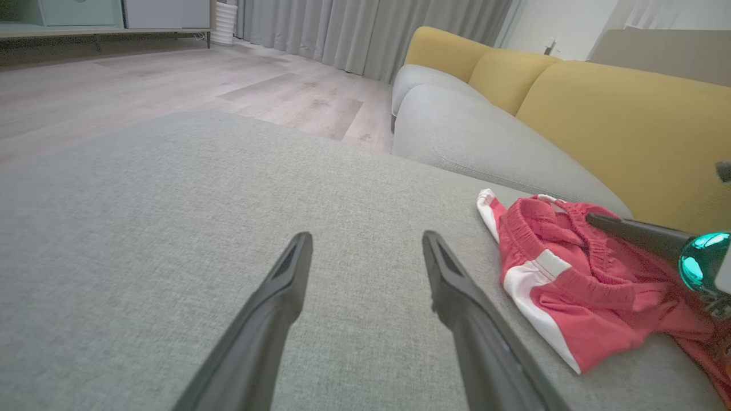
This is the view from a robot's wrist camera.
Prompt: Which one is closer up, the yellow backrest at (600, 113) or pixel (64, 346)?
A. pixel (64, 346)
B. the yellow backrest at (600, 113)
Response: A

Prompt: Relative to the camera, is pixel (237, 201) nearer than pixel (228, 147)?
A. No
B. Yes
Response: B

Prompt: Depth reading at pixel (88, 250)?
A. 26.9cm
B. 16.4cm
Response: B

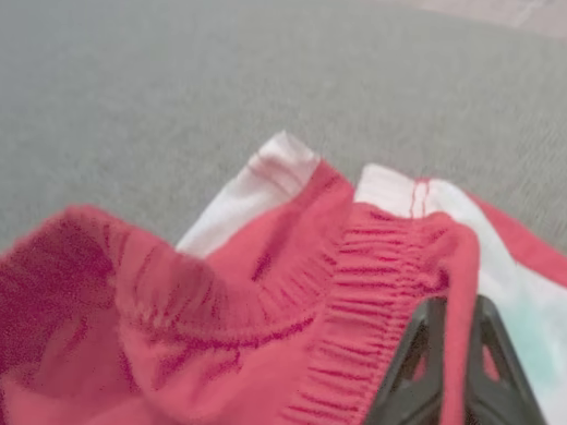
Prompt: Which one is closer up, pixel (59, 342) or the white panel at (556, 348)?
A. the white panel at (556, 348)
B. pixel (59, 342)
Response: A

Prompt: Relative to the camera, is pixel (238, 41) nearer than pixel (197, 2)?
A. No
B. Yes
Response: B

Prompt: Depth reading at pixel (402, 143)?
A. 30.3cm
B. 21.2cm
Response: B

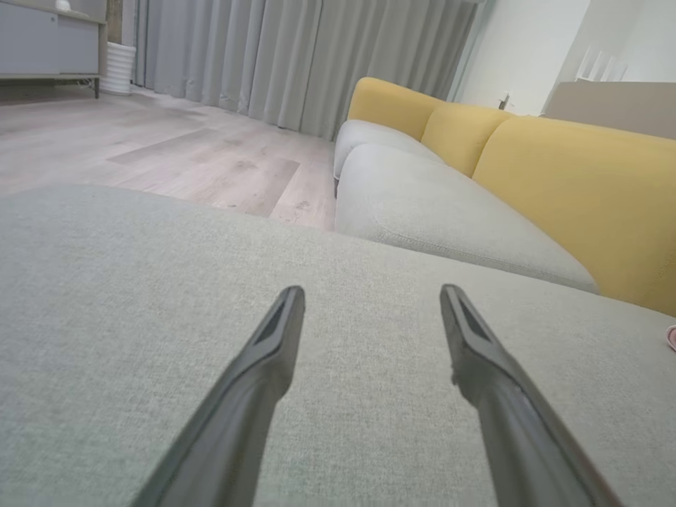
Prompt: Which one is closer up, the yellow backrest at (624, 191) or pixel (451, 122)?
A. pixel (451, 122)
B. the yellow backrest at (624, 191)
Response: B

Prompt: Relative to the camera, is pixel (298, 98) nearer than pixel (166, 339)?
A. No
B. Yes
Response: A

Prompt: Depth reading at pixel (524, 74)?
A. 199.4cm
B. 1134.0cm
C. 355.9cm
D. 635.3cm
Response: A

